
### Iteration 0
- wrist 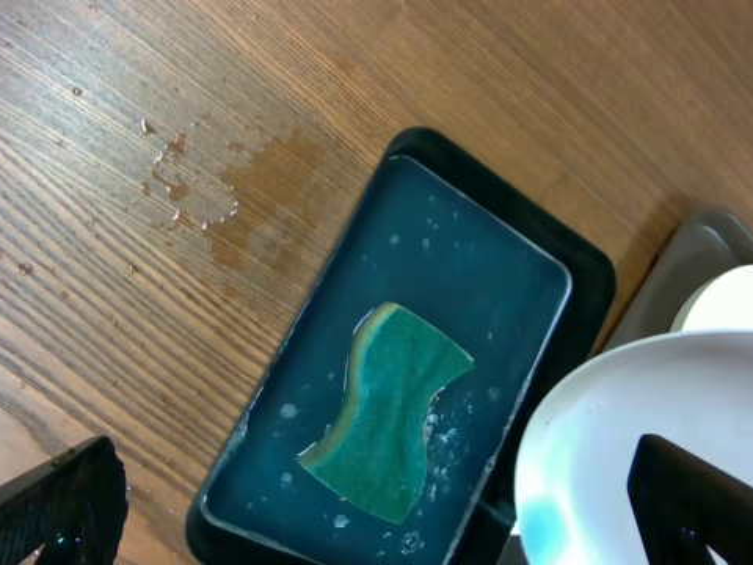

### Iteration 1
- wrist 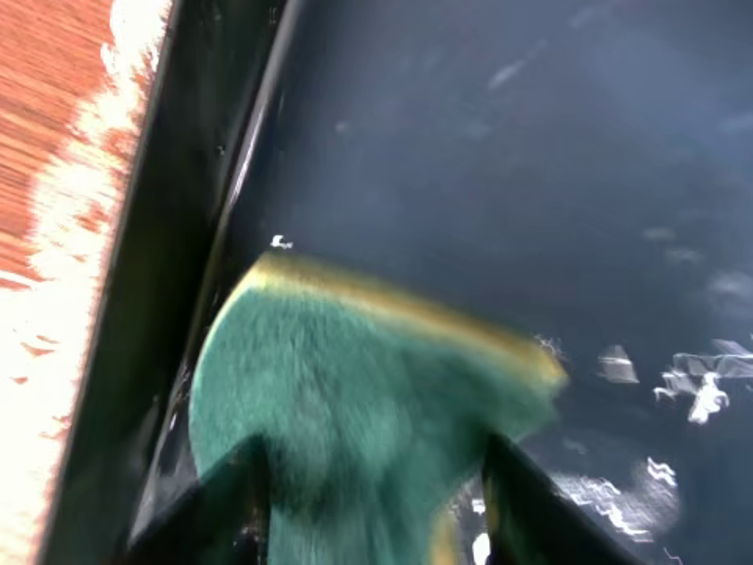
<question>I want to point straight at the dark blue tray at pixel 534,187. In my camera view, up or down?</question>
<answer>up</answer>
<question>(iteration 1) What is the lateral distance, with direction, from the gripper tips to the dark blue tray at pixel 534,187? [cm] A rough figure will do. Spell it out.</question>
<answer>four centimetres to the right</answer>
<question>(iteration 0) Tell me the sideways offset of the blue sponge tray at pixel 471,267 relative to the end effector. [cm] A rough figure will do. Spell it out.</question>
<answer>six centimetres to the right</answer>
